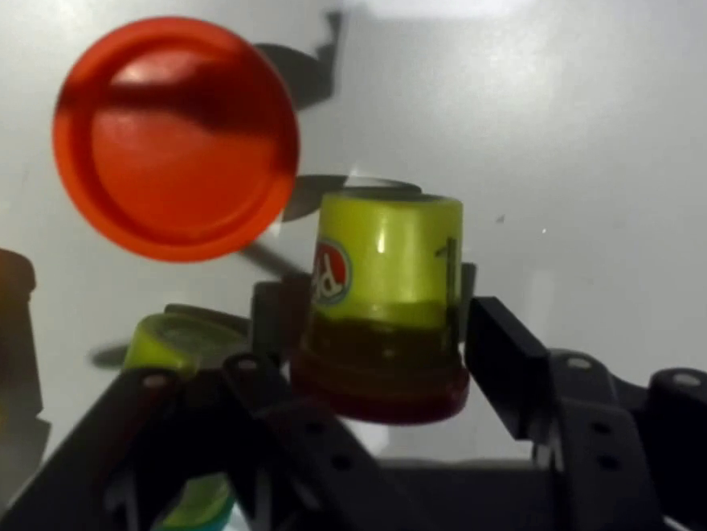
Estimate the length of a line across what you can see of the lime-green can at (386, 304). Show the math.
Actual size ≈ 4.2 cm
Opposite edges: (310, 304), (466, 304)
Apparent size = 466 - 310 = 156 px
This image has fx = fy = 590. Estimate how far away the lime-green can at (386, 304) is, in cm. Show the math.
Depth = focal length * actual size / apparent size = 590 * 4.2 / 156 = 15.9 cm
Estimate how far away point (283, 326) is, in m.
0.193
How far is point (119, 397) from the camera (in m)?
0.111
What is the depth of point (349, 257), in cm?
15.1
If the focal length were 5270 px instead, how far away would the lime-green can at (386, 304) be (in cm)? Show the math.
Depth = focal length * actual size / apparent size = 5270 * 4.2 / 156 = 141.9 cm
